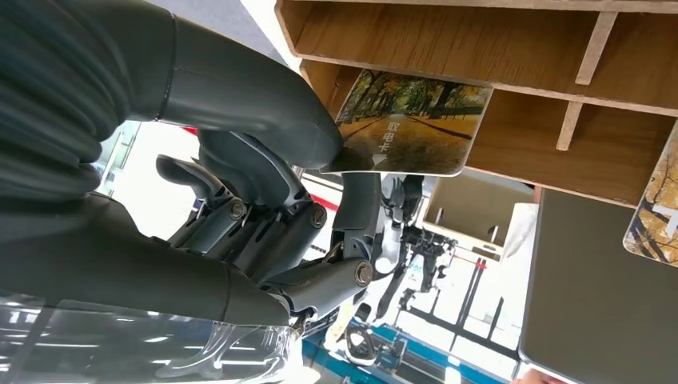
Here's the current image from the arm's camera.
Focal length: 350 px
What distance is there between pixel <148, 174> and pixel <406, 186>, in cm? 236.1 cm.
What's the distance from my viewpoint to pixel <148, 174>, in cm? 309.4 cm.
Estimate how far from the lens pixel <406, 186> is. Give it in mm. 2067 mm.
